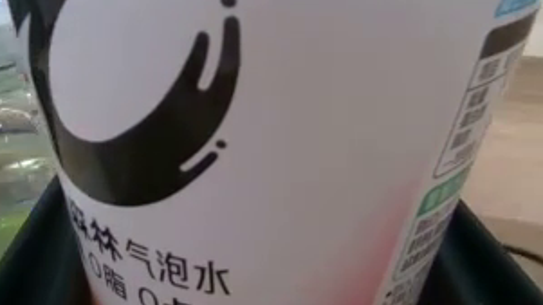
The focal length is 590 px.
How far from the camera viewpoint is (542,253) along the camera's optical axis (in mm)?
435

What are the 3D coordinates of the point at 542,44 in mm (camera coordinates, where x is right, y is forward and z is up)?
(141, 336, 56)

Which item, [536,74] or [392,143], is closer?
[392,143]

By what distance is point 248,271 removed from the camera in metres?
0.068

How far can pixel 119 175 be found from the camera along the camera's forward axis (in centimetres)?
6.6

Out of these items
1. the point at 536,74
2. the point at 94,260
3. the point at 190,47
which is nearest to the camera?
the point at 190,47

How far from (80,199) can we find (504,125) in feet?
1.414

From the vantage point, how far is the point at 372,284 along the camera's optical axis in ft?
0.239

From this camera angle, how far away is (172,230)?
67 mm

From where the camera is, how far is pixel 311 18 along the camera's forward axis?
53 millimetres

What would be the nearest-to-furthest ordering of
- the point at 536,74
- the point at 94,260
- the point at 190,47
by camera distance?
the point at 190,47
the point at 94,260
the point at 536,74

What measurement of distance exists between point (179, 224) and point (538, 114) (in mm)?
435

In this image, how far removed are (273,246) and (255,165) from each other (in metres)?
0.011

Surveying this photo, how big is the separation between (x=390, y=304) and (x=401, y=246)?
0.45 inches

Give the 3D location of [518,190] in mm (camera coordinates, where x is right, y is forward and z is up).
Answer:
(185, 473, -30)

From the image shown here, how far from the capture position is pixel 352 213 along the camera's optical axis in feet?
0.213

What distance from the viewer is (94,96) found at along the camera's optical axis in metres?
0.061

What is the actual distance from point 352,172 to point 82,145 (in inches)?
1.20

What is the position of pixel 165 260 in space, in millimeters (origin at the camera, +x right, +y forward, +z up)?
(-13, 70, -13)

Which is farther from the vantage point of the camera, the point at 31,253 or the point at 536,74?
the point at 536,74

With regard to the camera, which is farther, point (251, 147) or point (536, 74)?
point (536, 74)

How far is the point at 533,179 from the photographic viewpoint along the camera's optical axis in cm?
46.7
